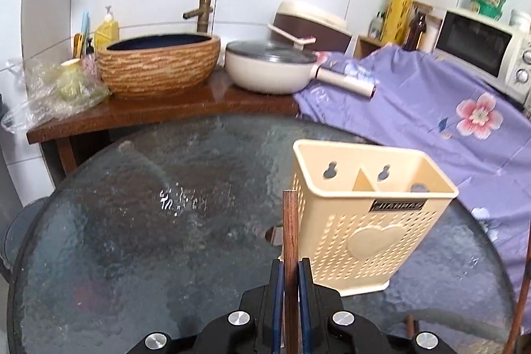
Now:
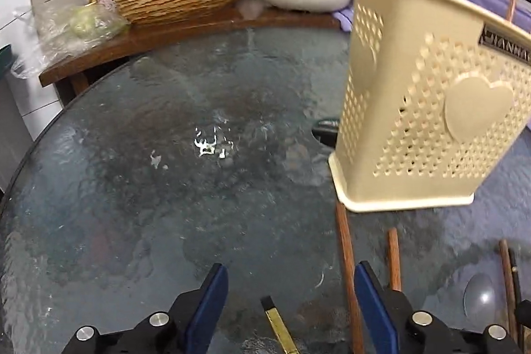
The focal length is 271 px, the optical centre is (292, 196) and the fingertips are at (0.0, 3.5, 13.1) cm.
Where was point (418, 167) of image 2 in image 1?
[335, 274]
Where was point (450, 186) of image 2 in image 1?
[364, 281]
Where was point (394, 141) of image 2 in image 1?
[315, 264]
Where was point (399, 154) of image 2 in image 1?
[320, 270]
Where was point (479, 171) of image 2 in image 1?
[386, 270]
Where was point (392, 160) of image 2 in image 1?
[315, 273]
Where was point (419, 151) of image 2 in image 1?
[334, 267]
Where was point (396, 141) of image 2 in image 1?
[316, 264]
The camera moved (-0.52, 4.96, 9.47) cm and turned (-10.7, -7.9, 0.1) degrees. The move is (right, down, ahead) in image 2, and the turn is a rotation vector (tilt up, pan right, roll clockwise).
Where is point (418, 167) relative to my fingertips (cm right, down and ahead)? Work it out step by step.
Match in image 1: (335, 274)
Lens distortion: too large to triangulate
Depth by eye ≈ 16.8 cm
Right of the camera ≈ 8.5 cm
Down from the camera ≈ -2.0 cm
From the fingertips = (right, down, depth) - fingertips = (8.5, -2.0, 16.8) - (0.0, 3.5, 13.1) = (8.5, -5.5, 3.7) cm
If I closed now, would that point be between the fingertips? no
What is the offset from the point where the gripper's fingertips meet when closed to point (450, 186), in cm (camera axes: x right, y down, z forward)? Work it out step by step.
Match in image 1: (364, 281)
Lens distortion: too large to triangulate
Depth by eye ≈ 19.0 cm
Right of the camera ≈ 12.6 cm
Down from the camera ≈ -0.8 cm
From the fingertips = (right, down, depth) - fingertips = (12.6, -0.8, 19.0) - (0.0, 3.5, 13.1) = (12.6, -4.3, 5.9) cm
If I closed now, would that point be between the fingertips? no
